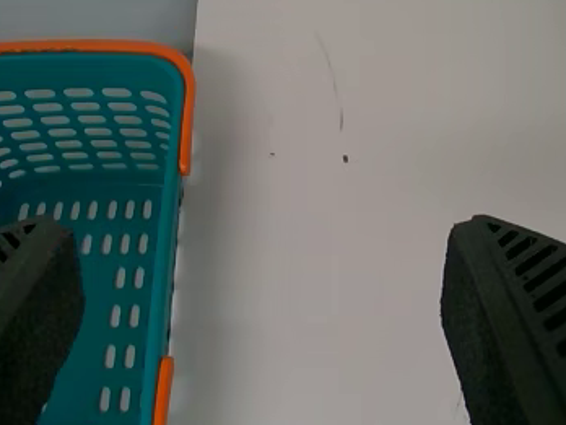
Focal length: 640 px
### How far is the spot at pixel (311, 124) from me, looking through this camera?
Approx. 50.9 centimeters

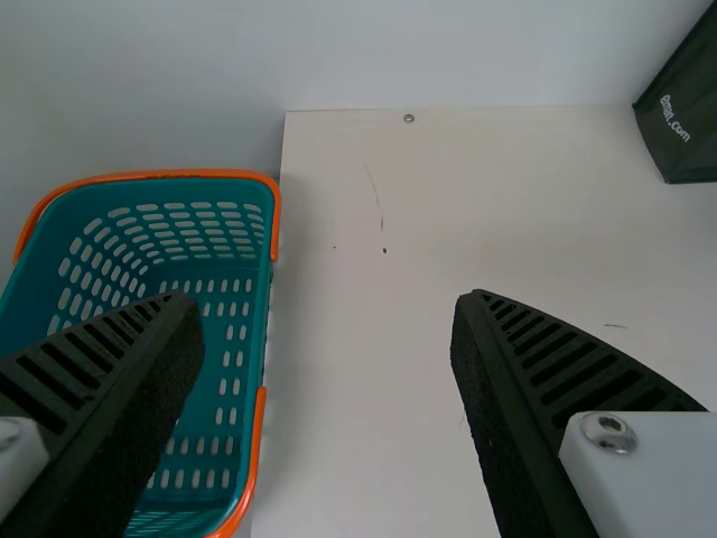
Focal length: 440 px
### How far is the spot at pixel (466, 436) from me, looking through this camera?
Approx. 40.6 centimeters

